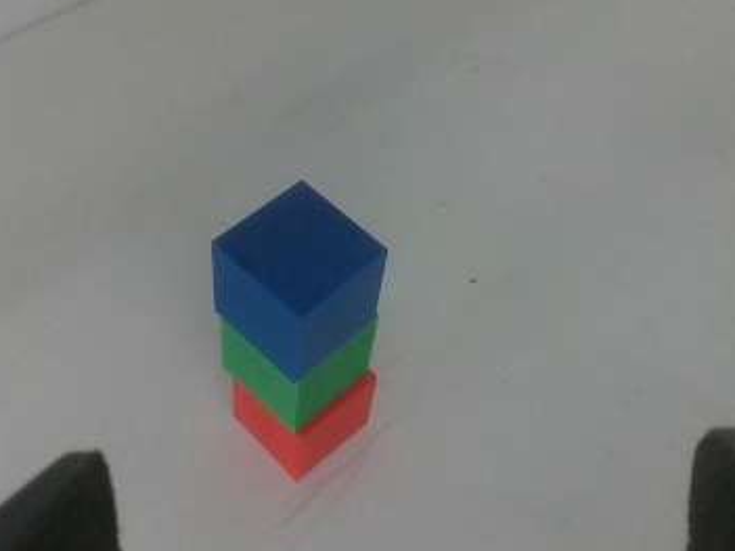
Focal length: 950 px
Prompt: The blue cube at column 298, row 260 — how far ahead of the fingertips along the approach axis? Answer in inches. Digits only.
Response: 10.0

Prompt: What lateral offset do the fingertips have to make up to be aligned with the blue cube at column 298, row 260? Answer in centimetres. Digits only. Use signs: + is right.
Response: -3.6

